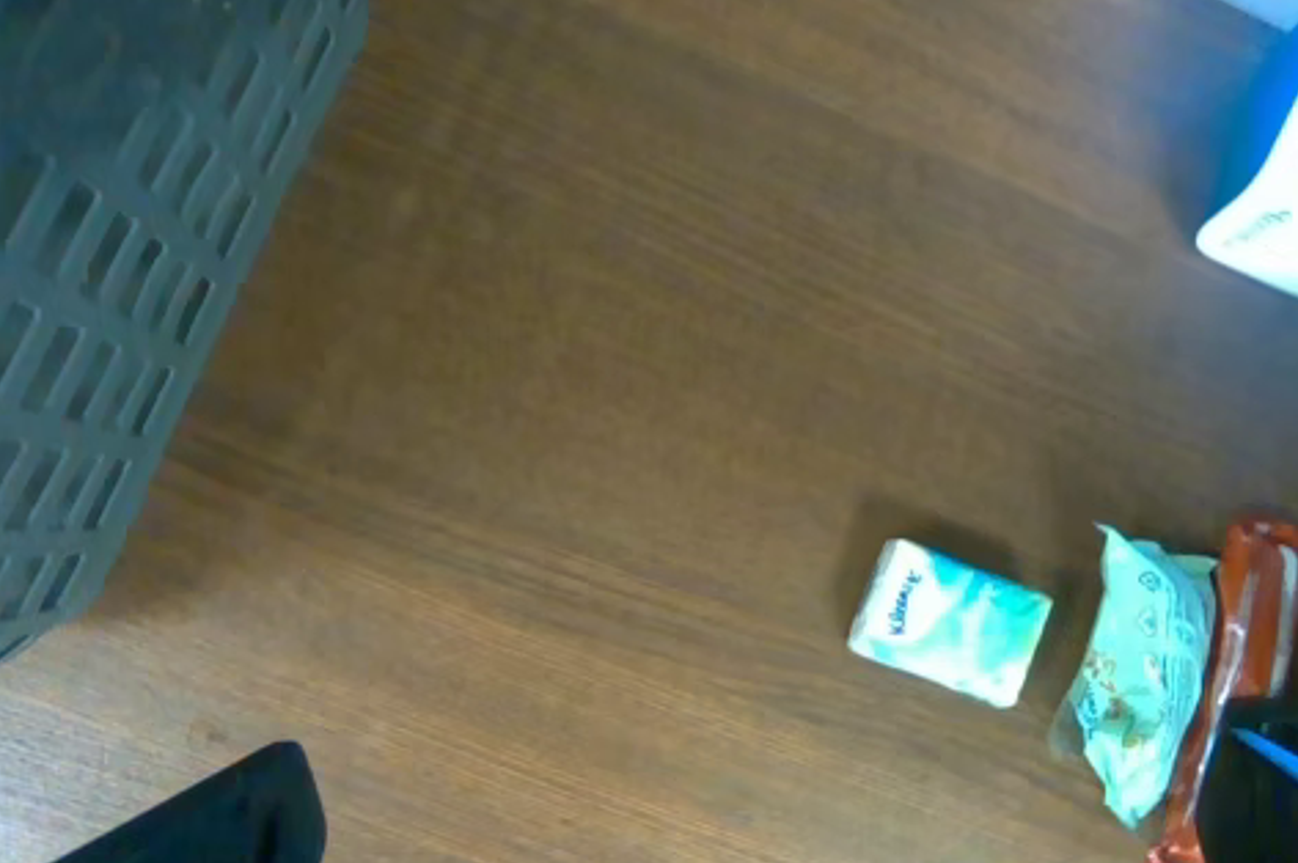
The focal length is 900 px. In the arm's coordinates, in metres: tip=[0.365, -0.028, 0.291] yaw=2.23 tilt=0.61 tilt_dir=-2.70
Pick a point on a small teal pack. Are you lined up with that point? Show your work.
Small teal pack: at (950, 622)
Spot straight below the gripper: (660, 640)
Offset right in the picture ≈ 0.122 m
Offset up in the picture ≈ 0.009 m
Picture right, in the arm's axes = (cos(yaw), sin(yaw)) = (cos(2.23), sin(2.23)) = (-0.612, 0.790)
Picture up, in the arm's axes = (-sin(yaw), cos(yaw)) = (-0.790, -0.612)
Move = offset right × picture right + offset up × picture up = 0.122 × (-0.612, 0.790) + 0.009 × (-0.790, -0.612) = (-0.082, 0.091) m
Goal = tip + move = (0.365, -0.028) + (-0.082, 0.091) = (0.283, 0.063) m
Length of the move = √((-0.082)² + 0.091²) = 0.122 m
Lined up (within 0.02 m)? 0.122 ≥ 0.02, so no
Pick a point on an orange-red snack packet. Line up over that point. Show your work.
Orange-red snack packet: at (1269, 548)
Spot straight below the gripper: (660, 640)
Offset right in the picture ≈ 0.286 m
Offset up in the picture ≈ 0.044 m
Picture right, in the arm's axes = (cos(yaw), sin(yaw)) = (cos(2.23), sin(2.23)) = (-0.612, 0.790)
Picture up, in the arm's axes = (-sin(yaw), cos(yaw)) = (-0.790, -0.612)
Move = offset right × picture right + offset up × picture up = 0.286 × (-0.612, 0.790) + 0.044 × (-0.790, -0.612) = (-0.210, 0.199) m
Goal = tip + move = (0.365, -0.028) + (-0.210, 0.199) = (0.155, 0.171) m
Length of the move = √((-0.210)² + 0.199²) = 0.289 m
Lined up before moving (within 0.02 m)? 0.289 ≥ 0.02, so no
